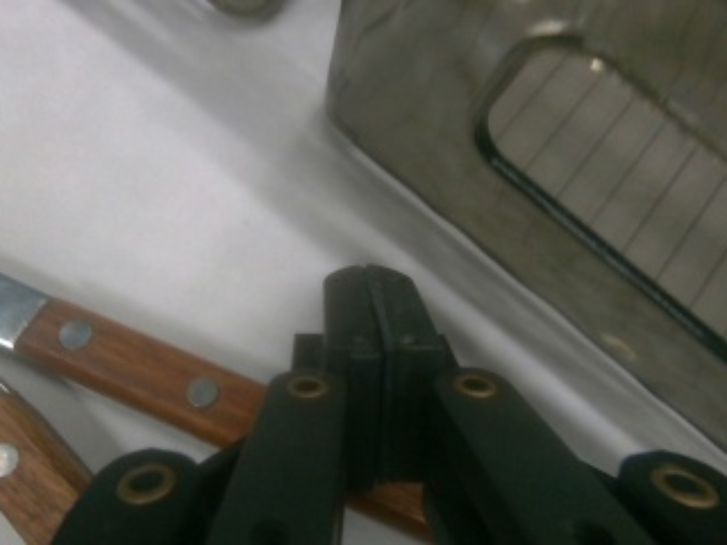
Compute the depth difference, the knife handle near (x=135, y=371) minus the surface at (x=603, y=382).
Approx. -1.1 inches
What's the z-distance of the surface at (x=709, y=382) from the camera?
Approx. 4.0 inches
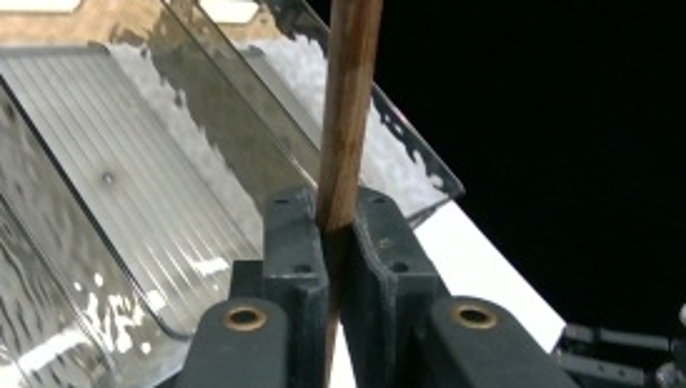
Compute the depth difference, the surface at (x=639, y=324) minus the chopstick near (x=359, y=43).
Approx. 44.2 inches
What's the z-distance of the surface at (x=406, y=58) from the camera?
Approx. 50.6 inches
